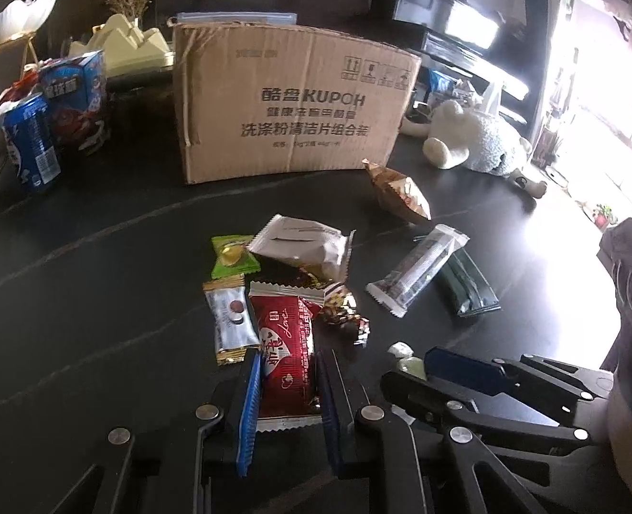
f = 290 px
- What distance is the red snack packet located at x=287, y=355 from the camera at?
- 111 millimetres
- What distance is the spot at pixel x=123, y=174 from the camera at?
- 256 millimetres
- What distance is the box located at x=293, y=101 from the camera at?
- 232 millimetres
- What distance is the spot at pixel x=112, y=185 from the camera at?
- 240 millimetres
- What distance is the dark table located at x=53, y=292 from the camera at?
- 147 millimetres
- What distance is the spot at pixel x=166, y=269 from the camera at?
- 184 millimetres
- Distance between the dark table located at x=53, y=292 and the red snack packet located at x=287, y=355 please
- 182 millimetres
